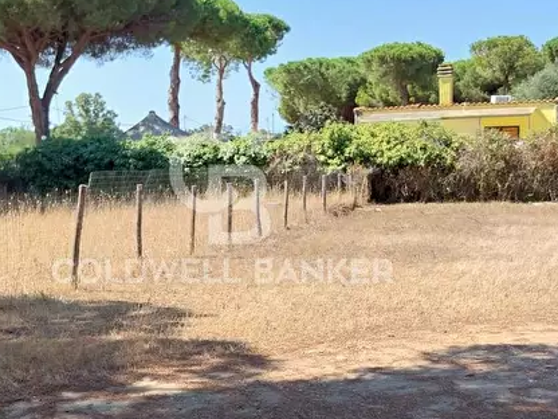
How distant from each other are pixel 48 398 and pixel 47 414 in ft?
1.16

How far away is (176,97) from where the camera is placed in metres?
39.5

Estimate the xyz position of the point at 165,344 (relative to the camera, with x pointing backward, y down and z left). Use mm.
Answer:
(-5596, 1069, 899)

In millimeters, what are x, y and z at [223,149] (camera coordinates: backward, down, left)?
(-22010, -1803, 1722)

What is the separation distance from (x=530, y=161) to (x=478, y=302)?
50.1ft

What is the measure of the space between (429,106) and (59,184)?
52.3 feet

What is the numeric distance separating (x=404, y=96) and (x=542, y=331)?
38.4m

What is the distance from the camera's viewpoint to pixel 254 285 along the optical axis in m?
8.24

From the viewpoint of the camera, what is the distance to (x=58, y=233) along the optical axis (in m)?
10.8

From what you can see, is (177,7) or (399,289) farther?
(177,7)

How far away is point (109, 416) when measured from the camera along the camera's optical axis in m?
3.81

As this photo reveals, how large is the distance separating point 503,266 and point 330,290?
9.57 feet

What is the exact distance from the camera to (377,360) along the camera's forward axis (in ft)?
16.4

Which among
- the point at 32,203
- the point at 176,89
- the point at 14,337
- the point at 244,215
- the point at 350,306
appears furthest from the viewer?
the point at 176,89

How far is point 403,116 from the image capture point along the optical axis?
30096mm

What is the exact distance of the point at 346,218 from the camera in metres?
16.5

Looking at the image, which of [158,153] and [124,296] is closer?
[124,296]

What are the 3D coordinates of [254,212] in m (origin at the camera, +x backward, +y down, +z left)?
(-13.37, 0.07, 0.47)

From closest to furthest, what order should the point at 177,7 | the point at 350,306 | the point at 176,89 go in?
the point at 350,306 < the point at 177,7 < the point at 176,89

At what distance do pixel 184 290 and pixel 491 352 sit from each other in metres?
3.76

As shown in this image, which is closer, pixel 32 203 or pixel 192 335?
pixel 192 335

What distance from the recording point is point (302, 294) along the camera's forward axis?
762cm

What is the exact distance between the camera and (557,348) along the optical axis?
5267 millimetres
